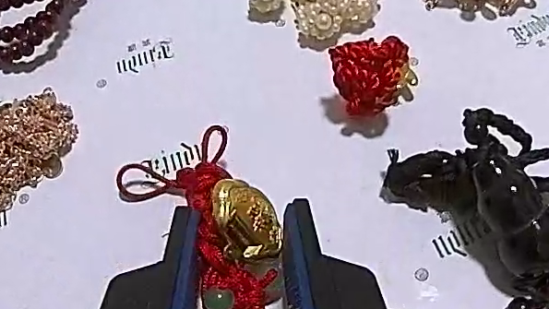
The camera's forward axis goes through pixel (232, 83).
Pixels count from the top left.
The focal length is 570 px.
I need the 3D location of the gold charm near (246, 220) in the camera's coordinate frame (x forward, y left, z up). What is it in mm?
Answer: (122, -1, -30)
